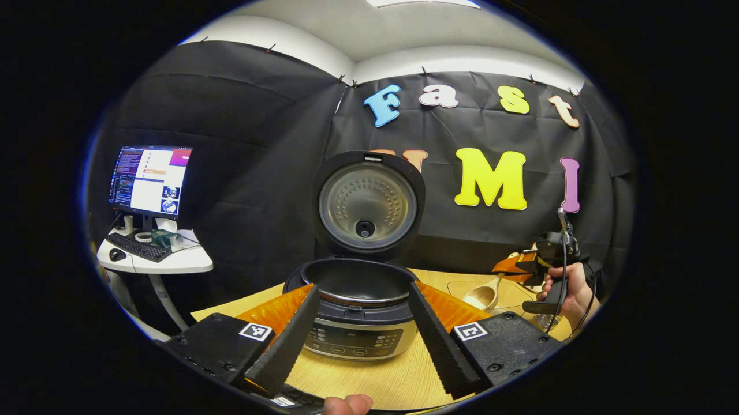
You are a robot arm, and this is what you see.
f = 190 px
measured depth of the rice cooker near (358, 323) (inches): 6.1
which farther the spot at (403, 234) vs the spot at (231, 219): spot at (231, 219)
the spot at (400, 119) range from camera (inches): 35.5
